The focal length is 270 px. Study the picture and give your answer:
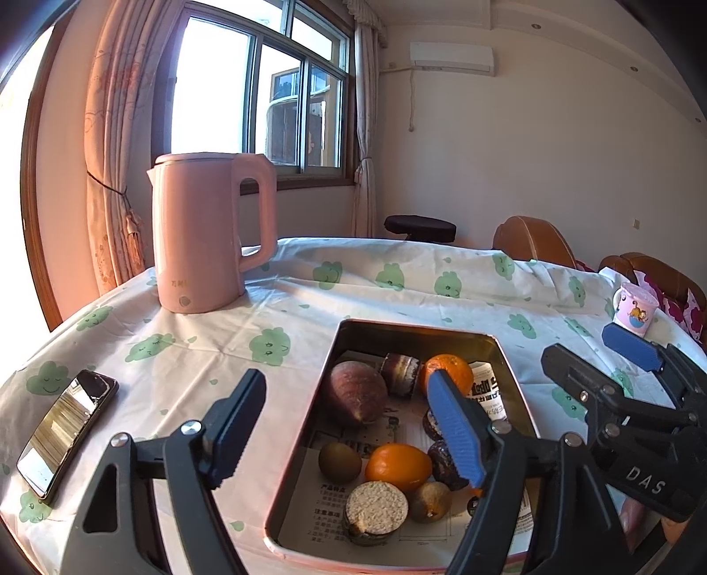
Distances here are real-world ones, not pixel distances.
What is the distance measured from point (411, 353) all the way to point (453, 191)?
2.42 m

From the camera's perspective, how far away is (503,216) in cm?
208.5

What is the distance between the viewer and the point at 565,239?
6.098 ft

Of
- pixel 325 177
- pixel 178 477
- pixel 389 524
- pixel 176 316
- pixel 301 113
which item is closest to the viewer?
pixel 178 477

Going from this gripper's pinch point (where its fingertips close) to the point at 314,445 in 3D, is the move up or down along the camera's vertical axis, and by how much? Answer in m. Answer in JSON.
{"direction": "down", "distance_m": 0.065}

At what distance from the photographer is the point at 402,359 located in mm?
214

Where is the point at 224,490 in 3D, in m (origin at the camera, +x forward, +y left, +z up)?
(0.130, 0.078, -0.121)

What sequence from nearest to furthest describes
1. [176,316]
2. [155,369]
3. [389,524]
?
[389,524], [155,369], [176,316]

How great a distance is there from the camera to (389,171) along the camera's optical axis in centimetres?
236.9

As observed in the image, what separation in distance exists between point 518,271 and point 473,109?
2360mm

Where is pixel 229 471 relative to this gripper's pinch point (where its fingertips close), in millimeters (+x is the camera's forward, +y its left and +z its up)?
(-64, 36, -18)

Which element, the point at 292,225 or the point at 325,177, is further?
the point at 325,177

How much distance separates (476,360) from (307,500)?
0.20m

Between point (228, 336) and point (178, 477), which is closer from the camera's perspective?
point (178, 477)

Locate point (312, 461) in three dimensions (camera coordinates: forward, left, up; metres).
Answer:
(0.159, 0.022, -0.107)

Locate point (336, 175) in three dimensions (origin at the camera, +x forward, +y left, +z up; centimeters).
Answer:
(207.5, 7.9, 105.6)

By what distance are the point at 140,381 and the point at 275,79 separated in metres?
1.84

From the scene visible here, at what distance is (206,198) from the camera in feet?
0.95

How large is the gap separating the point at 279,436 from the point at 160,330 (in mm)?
222

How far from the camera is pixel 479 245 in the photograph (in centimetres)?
229.1

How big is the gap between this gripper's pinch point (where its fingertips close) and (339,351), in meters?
0.12

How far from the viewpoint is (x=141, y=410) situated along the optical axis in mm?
172

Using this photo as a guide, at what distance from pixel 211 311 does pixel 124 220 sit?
65.6 centimetres

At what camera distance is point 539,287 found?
38.2cm

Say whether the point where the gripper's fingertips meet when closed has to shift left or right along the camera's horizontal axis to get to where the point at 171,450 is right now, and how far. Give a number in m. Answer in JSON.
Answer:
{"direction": "left", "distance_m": 0.050}

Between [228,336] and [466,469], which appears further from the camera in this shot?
[228,336]

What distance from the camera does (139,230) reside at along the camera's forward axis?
26.73 inches
